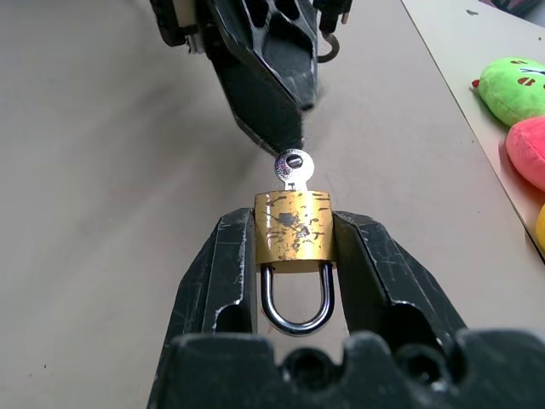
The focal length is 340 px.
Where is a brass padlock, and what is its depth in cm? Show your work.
Pixel: (294, 216)
Edge pixels: (293, 149), (297, 335)
Size in pixels = sqrt((297 - 293)**2 + (335 - 149)**2) = 186 px
Real size ~ 5.9 cm
Distance = focal length * real size / size in pixels = 340 * 5.9 / 186 = 10.8 cm
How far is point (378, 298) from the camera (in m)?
0.066
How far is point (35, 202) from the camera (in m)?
0.152
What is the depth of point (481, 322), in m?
0.202
